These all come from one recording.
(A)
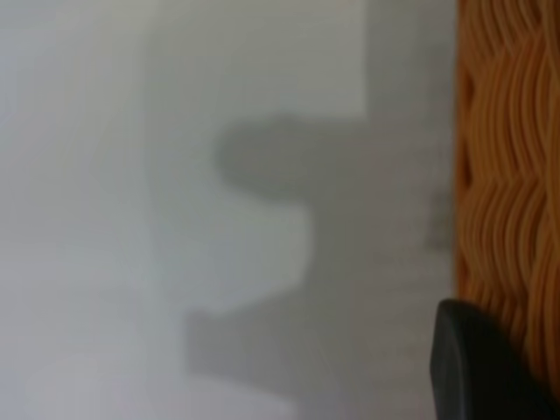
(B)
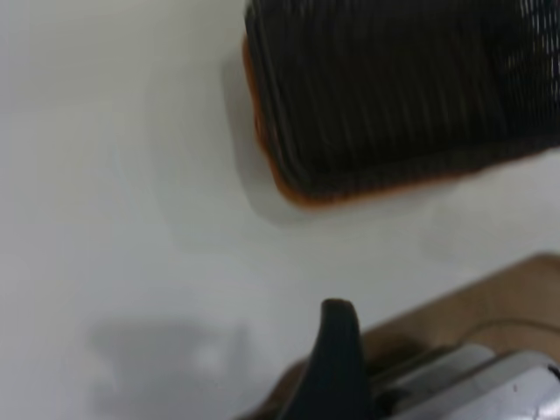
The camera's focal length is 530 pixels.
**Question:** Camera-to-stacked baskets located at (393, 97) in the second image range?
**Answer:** About 611 millimetres.

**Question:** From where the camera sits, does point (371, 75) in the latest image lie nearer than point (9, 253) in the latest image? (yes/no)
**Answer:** No.

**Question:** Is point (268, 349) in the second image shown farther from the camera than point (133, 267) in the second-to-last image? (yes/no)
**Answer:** Yes.

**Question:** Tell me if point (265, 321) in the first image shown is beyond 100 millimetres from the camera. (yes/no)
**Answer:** Yes.

